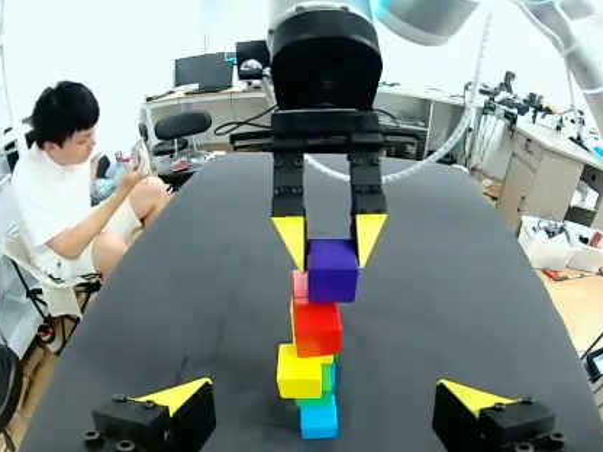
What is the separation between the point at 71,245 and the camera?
0.80 meters

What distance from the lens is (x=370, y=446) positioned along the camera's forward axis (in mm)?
210

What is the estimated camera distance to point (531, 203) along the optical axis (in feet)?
5.26

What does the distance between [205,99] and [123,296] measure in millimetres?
2397

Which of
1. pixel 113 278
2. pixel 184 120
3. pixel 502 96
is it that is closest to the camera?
pixel 113 278

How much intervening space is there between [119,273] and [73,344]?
141mm

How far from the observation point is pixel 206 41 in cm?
279.7

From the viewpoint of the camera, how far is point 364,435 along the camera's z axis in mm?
220

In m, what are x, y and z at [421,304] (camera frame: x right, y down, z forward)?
(0.150, 0.097, 0.353)

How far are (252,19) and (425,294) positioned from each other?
3.31 metres

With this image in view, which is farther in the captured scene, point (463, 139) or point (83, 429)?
point (463, 139)

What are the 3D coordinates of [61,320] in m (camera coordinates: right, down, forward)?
(-1.093, 0.366, 1.010)

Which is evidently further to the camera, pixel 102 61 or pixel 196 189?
pixel 102 61

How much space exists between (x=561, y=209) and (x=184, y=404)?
237.3cm

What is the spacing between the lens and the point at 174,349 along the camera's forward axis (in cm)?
30.2

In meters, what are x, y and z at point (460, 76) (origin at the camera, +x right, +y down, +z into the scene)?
(1.495, -1.544, 2.453)

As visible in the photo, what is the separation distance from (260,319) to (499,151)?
288.5 centimetres

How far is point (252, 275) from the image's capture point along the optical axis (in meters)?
0.41

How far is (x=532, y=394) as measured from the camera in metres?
0.23

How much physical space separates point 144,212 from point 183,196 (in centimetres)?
73.0

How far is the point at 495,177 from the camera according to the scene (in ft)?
8.33

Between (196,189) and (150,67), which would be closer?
(196,189)

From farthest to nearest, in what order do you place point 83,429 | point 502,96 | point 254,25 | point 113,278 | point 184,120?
point 254,25 > point 502,96 > point 184,120 > point 113,278 > point 83,429
